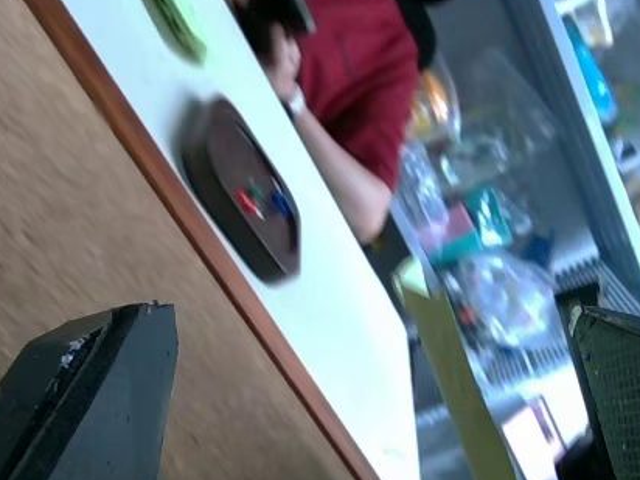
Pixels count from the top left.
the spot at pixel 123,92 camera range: 24 cm
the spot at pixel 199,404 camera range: 18 cm
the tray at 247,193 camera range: 31 cm
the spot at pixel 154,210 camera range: 22 cm
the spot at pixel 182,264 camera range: 22 cm
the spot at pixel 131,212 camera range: 20 cm
